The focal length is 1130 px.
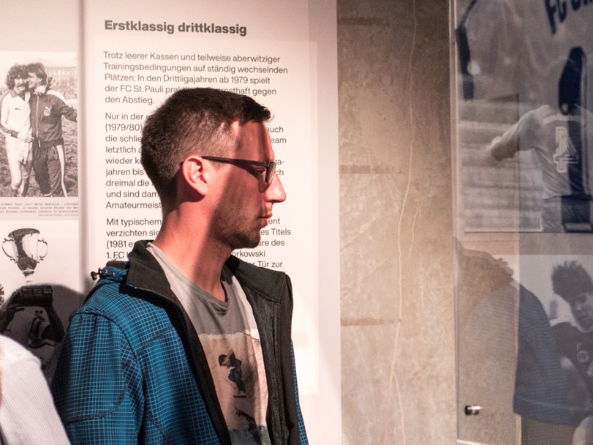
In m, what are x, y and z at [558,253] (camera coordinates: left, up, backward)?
(-0.48, -0.06, -2.03)

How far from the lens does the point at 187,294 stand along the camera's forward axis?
2439 millimetres

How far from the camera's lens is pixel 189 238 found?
8.16ft

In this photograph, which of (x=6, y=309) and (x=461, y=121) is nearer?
(x=461, y=121)

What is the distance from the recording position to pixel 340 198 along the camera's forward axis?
10.4 ft

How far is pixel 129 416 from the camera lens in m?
2.25

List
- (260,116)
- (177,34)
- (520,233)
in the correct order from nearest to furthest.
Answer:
1. (520,233)
2. (260,116)
3. (177,34)

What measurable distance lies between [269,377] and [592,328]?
0.82 m

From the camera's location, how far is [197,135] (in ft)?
8.23

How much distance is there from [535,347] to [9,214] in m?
1.48

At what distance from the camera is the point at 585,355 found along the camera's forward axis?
1.97 metres

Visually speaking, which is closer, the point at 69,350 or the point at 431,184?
the point at 69,350

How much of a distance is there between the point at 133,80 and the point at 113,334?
0.95 metres

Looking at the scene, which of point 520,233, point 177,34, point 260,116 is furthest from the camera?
point 177,34

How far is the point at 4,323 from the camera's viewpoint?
115 inches

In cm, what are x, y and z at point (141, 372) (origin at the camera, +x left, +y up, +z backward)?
(30, -30, -228)

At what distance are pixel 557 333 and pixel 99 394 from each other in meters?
0.89

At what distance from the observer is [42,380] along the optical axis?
1849 mm

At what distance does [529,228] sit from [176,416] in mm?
800

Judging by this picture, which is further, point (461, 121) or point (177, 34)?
point (177, 34)

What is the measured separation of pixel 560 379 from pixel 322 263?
119cm

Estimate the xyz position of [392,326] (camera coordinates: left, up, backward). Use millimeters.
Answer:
(-268, -291, -3170)

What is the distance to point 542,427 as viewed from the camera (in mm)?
2054
